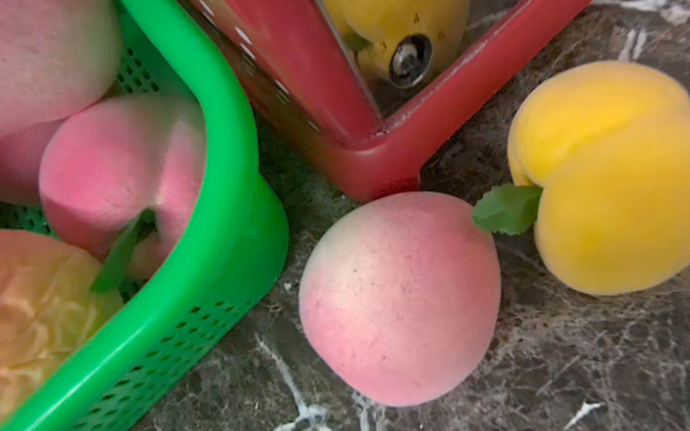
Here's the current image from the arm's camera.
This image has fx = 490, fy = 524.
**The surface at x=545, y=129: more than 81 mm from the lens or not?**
yes

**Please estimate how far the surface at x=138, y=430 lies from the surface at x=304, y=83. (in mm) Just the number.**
191

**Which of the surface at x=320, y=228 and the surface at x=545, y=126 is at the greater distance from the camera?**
surface at x=320, y=228

